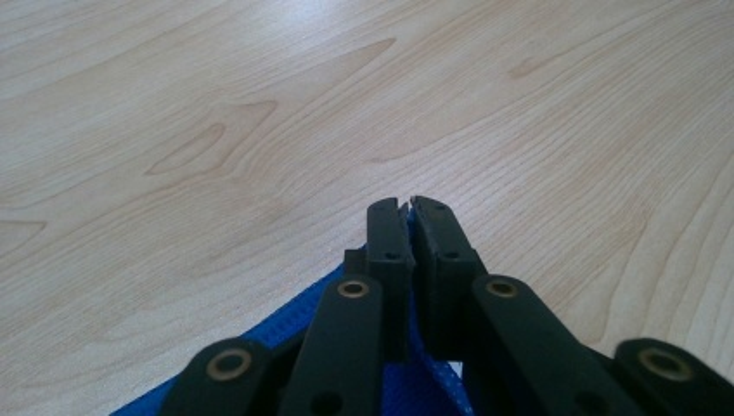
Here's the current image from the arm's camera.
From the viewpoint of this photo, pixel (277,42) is 18.5cm away.
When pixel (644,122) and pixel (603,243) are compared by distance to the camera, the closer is pixel (603,243).
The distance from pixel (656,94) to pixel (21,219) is 29.5cm.
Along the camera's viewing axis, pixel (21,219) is 13.7cm out.
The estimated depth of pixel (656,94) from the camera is 19.8cm.
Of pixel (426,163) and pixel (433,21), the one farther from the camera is pixel (433,21).
